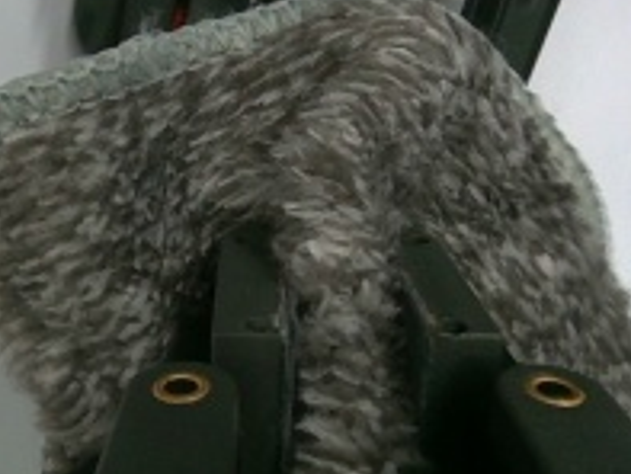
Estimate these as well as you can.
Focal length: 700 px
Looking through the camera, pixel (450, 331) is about 8 cm away.
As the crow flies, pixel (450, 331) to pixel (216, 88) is 4 cm.
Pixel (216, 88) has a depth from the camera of 9 cm.
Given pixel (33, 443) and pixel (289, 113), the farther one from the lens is pixel (33, 443).
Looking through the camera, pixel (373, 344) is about 8 cm away.
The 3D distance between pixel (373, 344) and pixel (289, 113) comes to 3 cm.
